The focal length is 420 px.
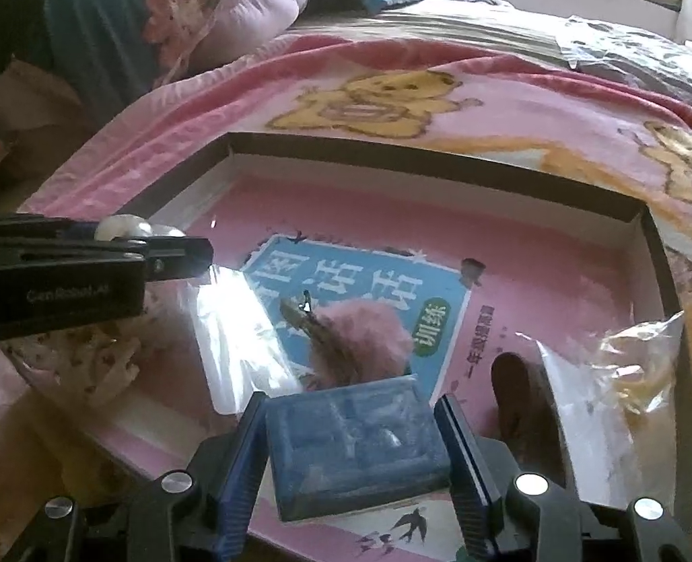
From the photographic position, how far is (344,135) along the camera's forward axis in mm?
352

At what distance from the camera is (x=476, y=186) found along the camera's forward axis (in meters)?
0.244

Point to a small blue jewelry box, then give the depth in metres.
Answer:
(357,445), 0.089 metres

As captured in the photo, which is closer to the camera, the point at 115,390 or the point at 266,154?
the point at 115,390

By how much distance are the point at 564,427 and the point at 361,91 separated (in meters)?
0.431

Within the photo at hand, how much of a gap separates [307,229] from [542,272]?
0.141 meters

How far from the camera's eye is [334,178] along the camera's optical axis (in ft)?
0.920

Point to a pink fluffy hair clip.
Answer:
(357, 331)

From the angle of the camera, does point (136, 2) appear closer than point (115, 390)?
No

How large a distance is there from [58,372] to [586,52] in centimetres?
92.2

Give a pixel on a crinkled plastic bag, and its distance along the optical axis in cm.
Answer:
(640, 365), 13.0 cm

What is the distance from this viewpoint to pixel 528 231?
0.234 metres

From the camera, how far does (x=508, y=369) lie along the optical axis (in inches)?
5.66

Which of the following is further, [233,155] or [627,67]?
[627,67]

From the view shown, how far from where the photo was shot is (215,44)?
0.567 meters

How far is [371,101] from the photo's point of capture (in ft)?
1.355

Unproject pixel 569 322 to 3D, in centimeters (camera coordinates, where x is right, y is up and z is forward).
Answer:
(11.0, -1.9, 18.2)

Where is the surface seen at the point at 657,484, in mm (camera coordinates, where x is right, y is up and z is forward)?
(104, -66, 96)

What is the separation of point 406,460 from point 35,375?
16.0 centimetres

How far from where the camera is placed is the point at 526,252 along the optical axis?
22.3 centimetres
